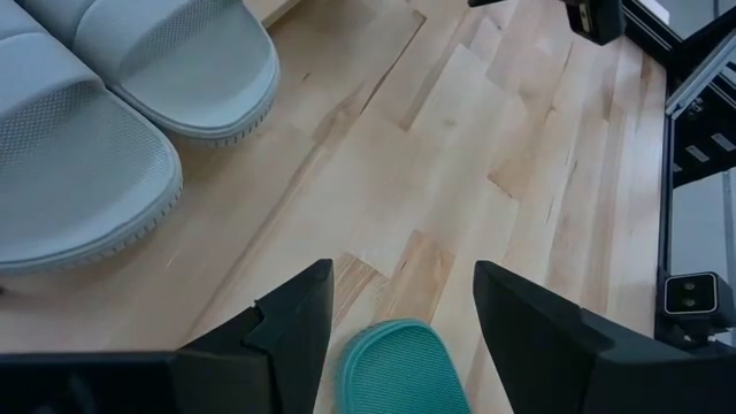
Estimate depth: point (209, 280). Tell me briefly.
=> Point (209, 280) sits 24 centimeters from the camera.
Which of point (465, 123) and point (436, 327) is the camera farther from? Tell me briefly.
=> Between point (465, 123) and point (436, 327), the more distant from the lens is point (465, 123).
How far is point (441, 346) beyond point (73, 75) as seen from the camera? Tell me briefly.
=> The extra depth of point (441, 346) over point (73, 75) is 10 centimeters.
